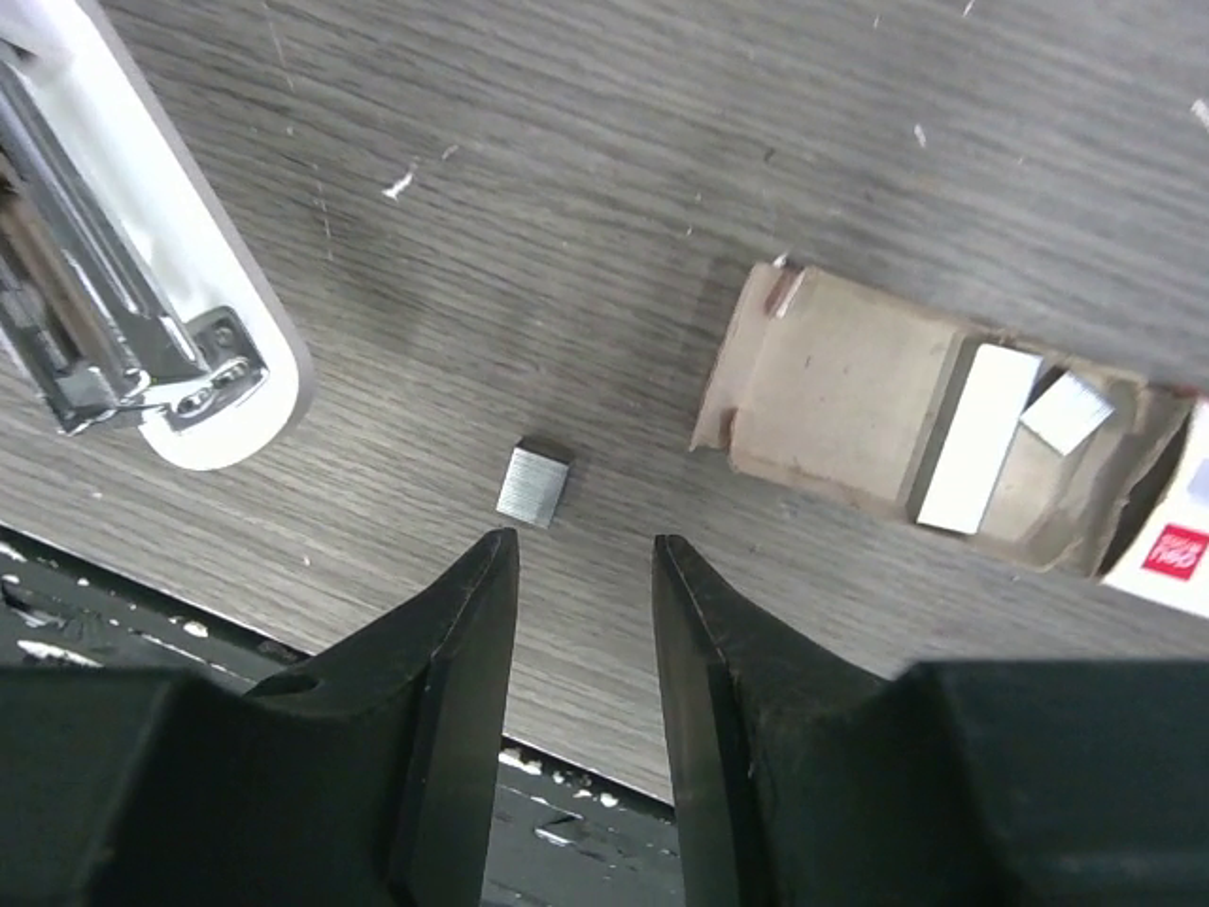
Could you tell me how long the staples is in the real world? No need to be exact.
Approximately 18 mm.
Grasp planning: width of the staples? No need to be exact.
Approximately 12 mm.
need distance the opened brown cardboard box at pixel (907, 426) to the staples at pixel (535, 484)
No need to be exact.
Approximately 77 mm.
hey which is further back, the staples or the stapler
The staples.
